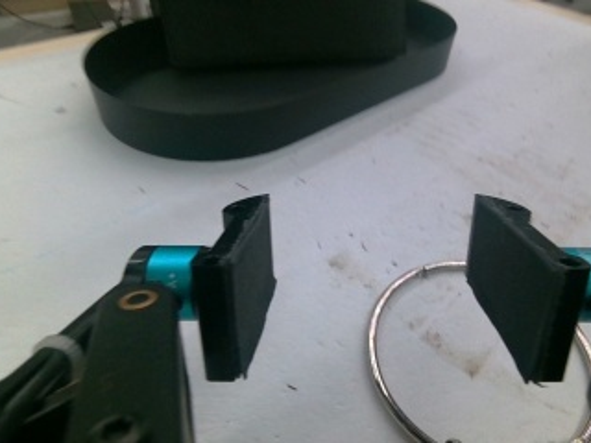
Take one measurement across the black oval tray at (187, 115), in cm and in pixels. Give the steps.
Physical size ≈ 24.6 cm
Edges: (94, 95), (441, 73)
Size in the image = √((441 - 94)² + (95 - 73)²) = 348 px
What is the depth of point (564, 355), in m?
0.076
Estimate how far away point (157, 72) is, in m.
0.297
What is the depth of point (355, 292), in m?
0.170
